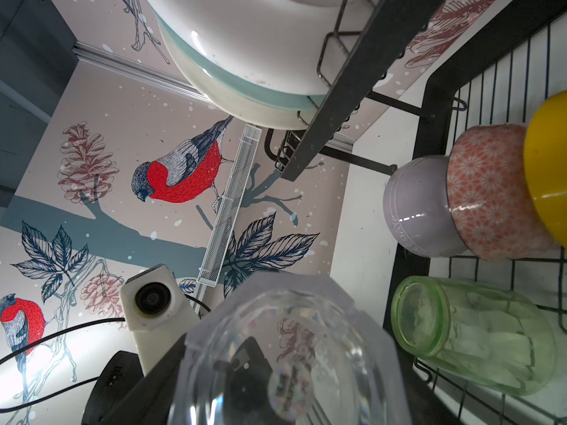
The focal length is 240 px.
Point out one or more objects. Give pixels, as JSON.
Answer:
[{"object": "green glass", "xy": [471, 338]}]

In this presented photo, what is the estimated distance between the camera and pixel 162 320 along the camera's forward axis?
0.16 meters

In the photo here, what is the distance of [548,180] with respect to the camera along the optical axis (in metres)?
0.14

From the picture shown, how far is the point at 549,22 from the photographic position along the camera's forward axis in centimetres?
25.1

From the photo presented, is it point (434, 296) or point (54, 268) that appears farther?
point (54, 268)

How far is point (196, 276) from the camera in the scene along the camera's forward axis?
0.72 m

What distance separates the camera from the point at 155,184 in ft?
2.45

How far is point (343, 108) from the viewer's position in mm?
138

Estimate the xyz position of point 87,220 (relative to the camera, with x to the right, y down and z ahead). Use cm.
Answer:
(-57.6, 2.0, 70.3)

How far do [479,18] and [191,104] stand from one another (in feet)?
2.49

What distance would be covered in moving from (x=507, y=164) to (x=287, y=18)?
179 mm

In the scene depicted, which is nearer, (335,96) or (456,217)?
(335,96)

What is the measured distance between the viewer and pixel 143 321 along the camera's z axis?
0.16m

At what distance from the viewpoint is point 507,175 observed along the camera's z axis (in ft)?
0.56

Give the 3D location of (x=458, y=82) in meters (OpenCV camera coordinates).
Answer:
(0.258, -0.180, 0.348)

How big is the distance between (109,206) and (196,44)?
29.84 inches

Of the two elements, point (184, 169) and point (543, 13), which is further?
point (184, 169)

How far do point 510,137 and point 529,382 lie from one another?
0.577ft
